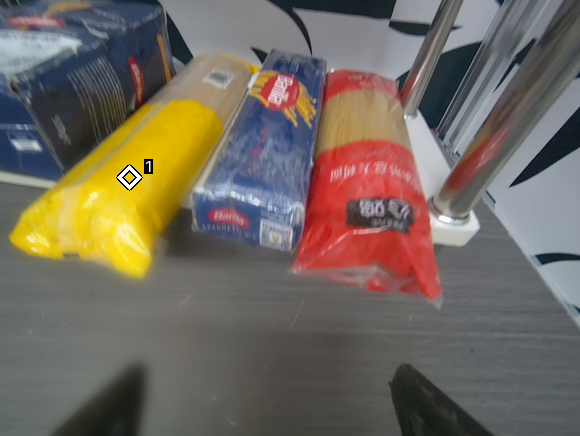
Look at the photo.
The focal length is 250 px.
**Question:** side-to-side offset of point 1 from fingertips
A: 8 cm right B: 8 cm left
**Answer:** B

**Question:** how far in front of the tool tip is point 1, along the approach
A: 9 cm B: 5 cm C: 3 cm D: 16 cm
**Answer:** A

